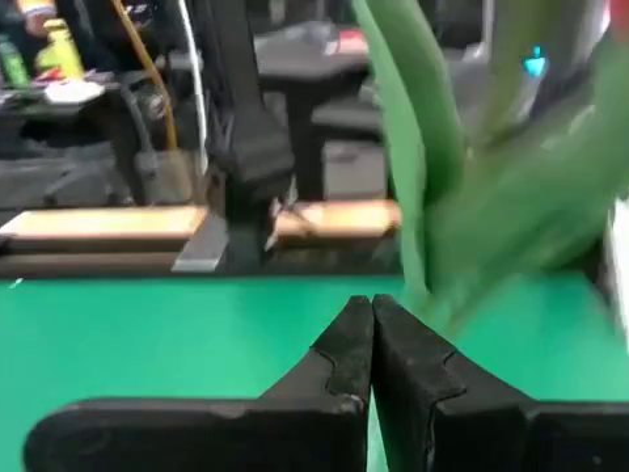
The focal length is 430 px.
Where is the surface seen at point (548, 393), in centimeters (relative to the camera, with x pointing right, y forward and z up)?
(18.4, 32.1, -12.4)

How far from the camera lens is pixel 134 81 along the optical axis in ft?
7.00

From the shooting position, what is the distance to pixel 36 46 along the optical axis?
204.2 cm

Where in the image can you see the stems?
(435, 171)

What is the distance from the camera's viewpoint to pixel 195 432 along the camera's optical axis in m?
0.04

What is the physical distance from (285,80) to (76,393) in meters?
0.64

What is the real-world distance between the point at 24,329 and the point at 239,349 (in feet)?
0.75

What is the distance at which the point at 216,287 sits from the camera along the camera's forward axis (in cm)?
47.1

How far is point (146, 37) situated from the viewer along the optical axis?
98.57 inches

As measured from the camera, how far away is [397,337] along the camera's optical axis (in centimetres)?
7.9

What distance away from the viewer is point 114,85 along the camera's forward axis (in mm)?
1905

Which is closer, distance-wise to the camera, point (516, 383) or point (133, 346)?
point (516, 383)

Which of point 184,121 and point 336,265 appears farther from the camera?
point 184,121

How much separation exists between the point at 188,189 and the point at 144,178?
312mm

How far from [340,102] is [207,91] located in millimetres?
473

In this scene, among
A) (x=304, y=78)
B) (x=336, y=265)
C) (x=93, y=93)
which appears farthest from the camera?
(x=93, y=93)

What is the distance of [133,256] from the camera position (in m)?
0.52

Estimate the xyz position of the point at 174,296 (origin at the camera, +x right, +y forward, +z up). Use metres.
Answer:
(-0.149, 0.462, -0.066)
